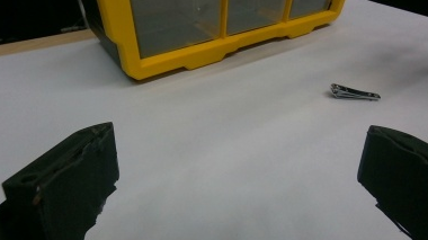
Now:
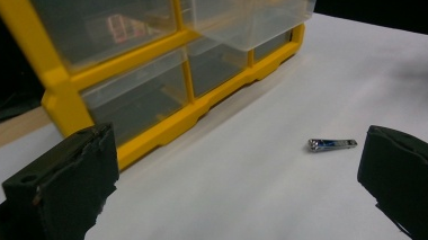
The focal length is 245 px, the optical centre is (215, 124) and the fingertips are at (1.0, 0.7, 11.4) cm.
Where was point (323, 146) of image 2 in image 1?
[346, 91]
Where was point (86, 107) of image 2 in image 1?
out of view
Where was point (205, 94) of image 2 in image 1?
[237, 33]
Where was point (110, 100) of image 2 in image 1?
[150, 4]
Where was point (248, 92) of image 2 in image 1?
[277, 46]
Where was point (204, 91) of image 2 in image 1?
[236, 31]
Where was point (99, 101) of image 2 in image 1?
out of view
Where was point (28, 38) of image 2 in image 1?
out of view
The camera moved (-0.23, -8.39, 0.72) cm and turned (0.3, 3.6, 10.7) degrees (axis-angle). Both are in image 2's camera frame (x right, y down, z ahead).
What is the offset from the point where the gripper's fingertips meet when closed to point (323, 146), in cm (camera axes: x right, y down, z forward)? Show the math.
In image 1: (346, 91)
Lens distortion: small
Without the rotation = (346, 91) rotated by (-0.3, -3.6, -10.7) degrees = (319, 72)
Parallax in y = 72 - 146 = -74 px
Pixels from centre = 72 - 124 = -52 px
Depth = (focal length · move down - pixels from centre · move ahead) / parallax = (245 · (-8.39) - (-52) · 0.72) / (-74) = (-2055.55 - (-37.44)) / (-74) = -2018.11 / (-74) = 27.3 cm
Right of the camera ≈ 12.2 cm
Down from the camera ≈ 2.5 cm
From the fingertips = (right, down, depth) - fingertips = (12.2, 2.5, 27.3) - (1.0, 0.7, 11.4) = (11.2, 1.8, 15.9) cm
Between the fingers? no
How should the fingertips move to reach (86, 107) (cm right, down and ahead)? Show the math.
In image 1: out of view, so can't triangulate
Depth ≈ 21.1 cm
Right of the camera = (x - centre x) · depth / focal length = (86 - 215) · 21.1 / 245 = -11.1 cm
Down from the camera = (y - centre y) · depth / focal length = (107 - 124) · 21.1 / 245 = -1.5 cm
From the fingertips = (right, down, depth) - fingertips = (-11.1, -1.5, 21.1) - (1.0, 0.7, 11.4) = (-12.1, -2.2, 9.7) cm
Between the fingers? no
